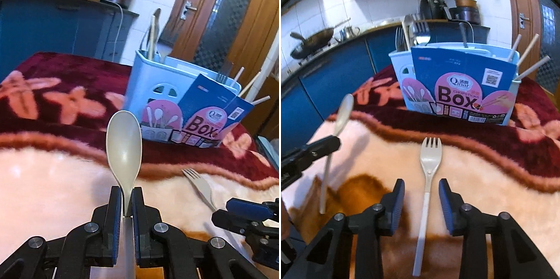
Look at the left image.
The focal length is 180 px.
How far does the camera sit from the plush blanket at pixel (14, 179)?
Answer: 0.139 m
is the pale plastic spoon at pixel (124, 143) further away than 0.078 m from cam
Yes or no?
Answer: Yes
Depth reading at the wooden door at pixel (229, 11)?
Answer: 1.048 m
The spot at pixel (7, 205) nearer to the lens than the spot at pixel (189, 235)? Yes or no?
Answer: Yes
